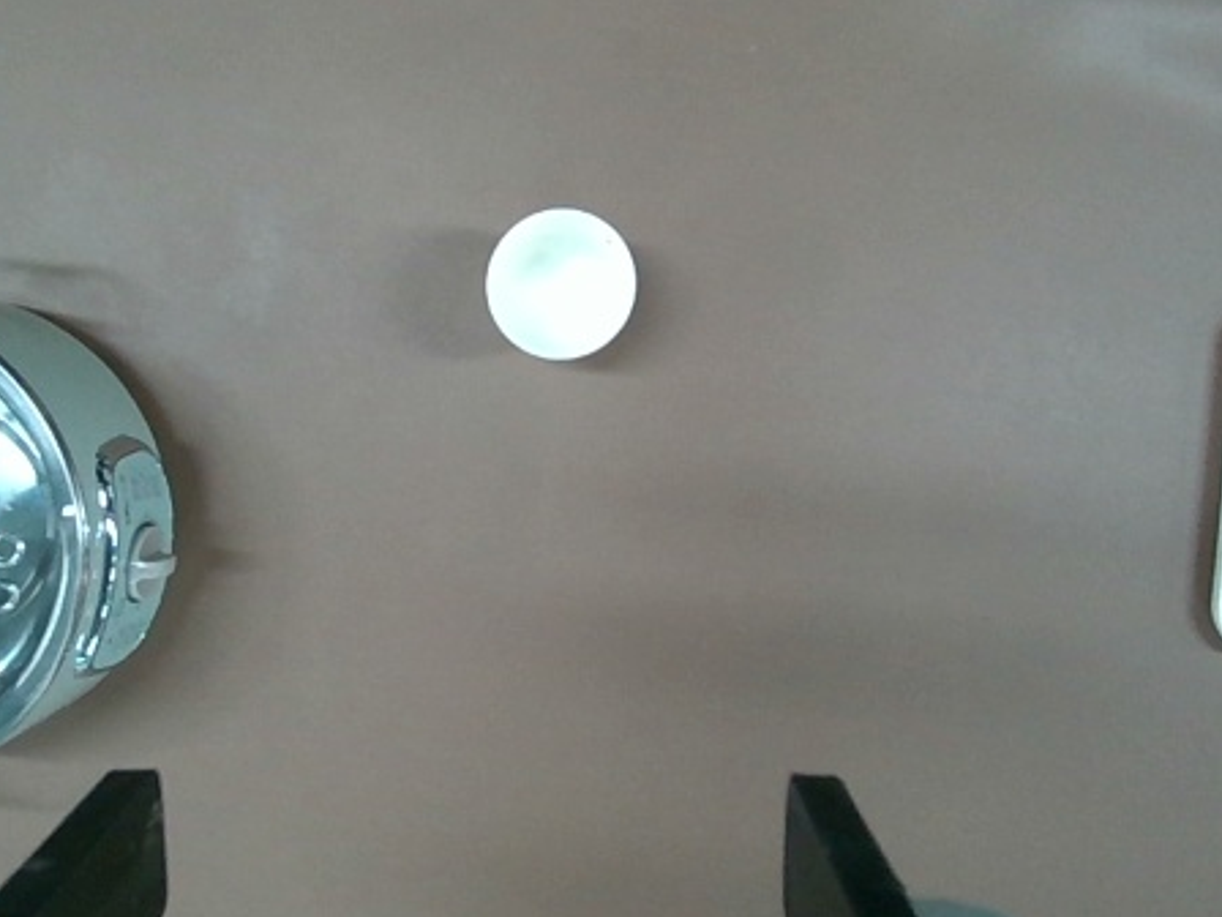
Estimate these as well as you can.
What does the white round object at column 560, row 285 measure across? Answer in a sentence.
I'd say 3.0 in.
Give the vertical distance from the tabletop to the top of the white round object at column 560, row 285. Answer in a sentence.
It reaches 3.2 in.
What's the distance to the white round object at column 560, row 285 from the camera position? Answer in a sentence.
That's 21.8 in.
